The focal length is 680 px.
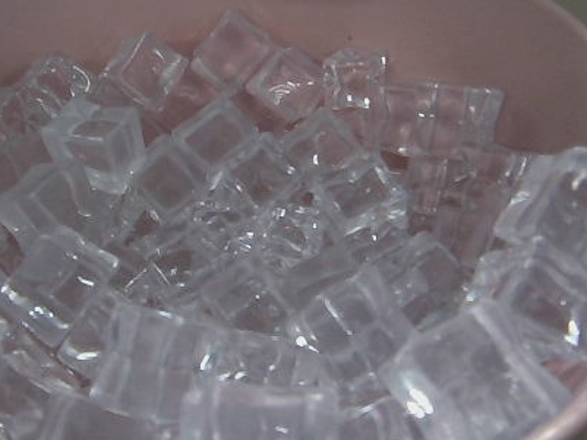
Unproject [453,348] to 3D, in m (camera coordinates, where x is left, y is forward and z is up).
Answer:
(-0.032, 0.142, -0.026)

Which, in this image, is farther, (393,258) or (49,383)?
(393,258)

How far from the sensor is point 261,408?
0.131 m

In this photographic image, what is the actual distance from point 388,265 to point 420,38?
0.277 ft

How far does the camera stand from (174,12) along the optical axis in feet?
0.784

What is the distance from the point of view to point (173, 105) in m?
0.237

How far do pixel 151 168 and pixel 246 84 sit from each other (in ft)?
0.169

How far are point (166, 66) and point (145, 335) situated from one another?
0.374 feet

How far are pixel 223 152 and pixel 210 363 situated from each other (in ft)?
0.280

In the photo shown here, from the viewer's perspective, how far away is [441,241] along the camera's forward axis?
0.676 feet

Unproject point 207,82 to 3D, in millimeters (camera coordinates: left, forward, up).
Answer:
(31, 243, 50)

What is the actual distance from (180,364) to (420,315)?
0.216 ft

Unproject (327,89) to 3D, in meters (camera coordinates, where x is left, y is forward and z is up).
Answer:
(-0.012, 0.240, 0.046)

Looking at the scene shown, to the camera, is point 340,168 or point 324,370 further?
point 340,168

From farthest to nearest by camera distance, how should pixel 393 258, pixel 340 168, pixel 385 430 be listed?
pixel 340 168 > pixel 393 258 > pixel 385 430

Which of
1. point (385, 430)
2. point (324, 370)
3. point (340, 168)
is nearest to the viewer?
point (385, 430)

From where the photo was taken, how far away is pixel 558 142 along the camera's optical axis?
20.2 cm

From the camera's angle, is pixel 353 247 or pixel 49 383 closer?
pixel 49 383

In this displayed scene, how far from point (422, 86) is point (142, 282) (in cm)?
11.2

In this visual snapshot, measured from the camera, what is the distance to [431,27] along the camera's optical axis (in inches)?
9.03

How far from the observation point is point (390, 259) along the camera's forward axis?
20.1cm

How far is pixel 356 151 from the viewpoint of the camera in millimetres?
228

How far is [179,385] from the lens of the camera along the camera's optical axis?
151 millimetres
